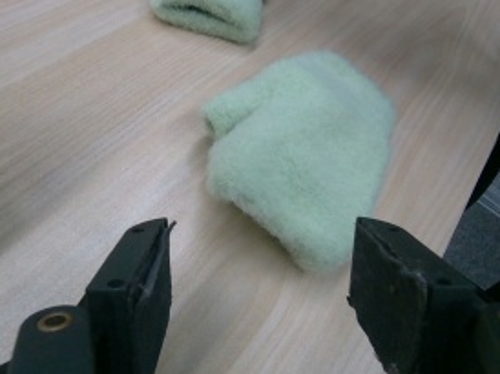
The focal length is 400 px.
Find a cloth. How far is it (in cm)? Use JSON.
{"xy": [300, 124], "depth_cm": 15.4}
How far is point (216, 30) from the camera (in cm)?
20.8
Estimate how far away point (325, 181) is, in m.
0.151
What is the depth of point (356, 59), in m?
0.235
